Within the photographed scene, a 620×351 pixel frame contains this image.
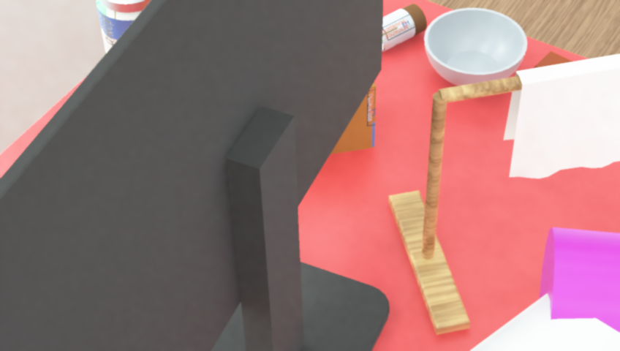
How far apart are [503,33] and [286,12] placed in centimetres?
49.7

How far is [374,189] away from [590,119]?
0.816 feet

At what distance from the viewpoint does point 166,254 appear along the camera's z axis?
763 millimetres

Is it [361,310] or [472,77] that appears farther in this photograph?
[472,77]

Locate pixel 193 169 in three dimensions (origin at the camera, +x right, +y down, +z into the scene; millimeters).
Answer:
(-74, -4, 764)

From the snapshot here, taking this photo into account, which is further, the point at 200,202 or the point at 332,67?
the point at 332,67

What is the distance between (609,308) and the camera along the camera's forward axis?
633mm

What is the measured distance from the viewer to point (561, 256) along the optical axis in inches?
25.46

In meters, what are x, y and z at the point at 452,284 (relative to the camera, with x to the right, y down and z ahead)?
(0.127, 0.096, 1.067)

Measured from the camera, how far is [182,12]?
683mm

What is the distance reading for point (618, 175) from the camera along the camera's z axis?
1170 mm

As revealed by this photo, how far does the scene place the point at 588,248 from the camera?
65.0 centimetres

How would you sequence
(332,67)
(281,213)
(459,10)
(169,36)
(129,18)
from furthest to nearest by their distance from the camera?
(459,10) > (129,18) > (332,67) > (281,213) > (169,36)

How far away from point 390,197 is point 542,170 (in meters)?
0.174

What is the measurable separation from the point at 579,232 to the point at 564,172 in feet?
1.700

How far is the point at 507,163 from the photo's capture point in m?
1.184

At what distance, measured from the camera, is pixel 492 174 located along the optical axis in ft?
3.852
